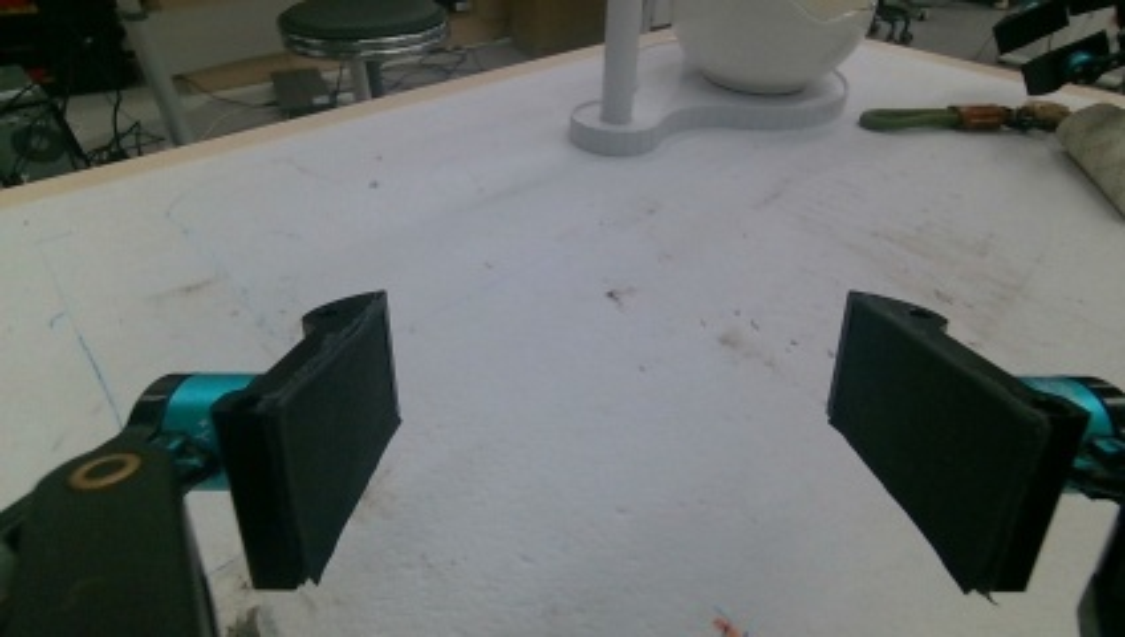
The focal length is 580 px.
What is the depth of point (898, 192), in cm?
33.0
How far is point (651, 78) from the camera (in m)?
0.428
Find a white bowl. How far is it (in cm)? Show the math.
Location: (762, 46)
Edge pixels: (683, 46), (855, 46)
Span in pixels = 855 − 683 = 172 px
True span ≈ 11.1 cm
Depth = focal length × true span / span in pixels = 580 × 11.1 / 172 = 37.4 cm
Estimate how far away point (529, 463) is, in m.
0.180
